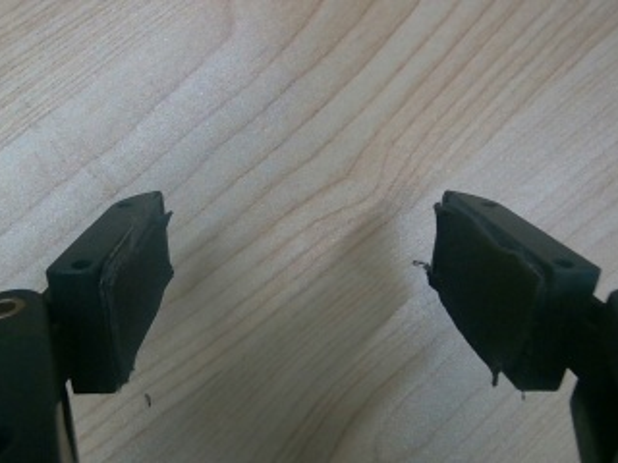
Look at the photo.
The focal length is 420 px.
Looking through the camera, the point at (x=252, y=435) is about 11 centimetres away.
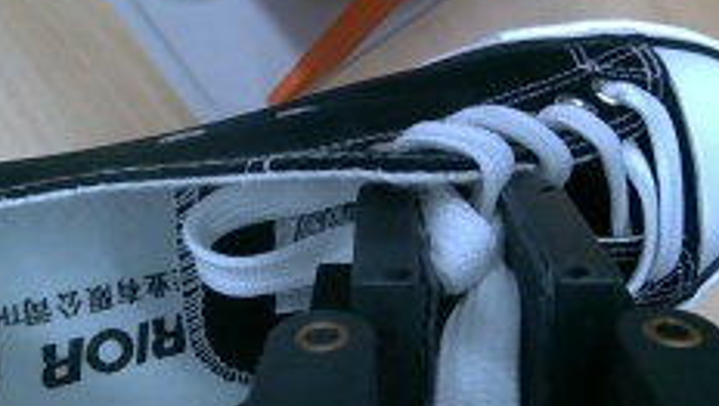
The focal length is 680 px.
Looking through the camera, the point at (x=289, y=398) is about 6 centimetres away.
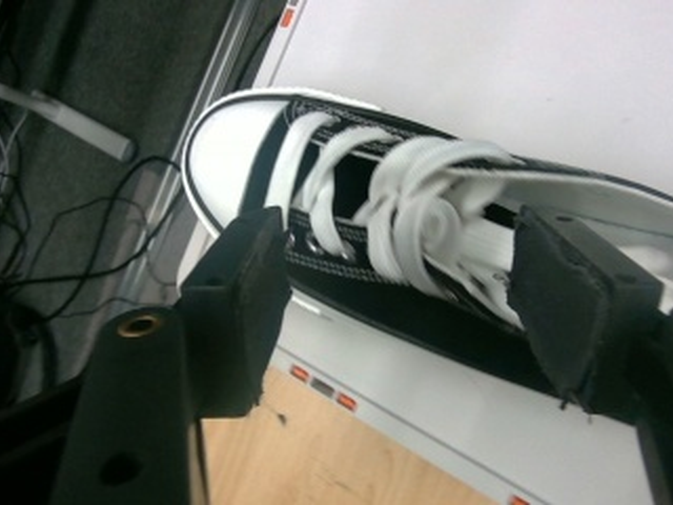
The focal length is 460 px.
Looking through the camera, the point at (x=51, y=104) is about 152 centimetres away.
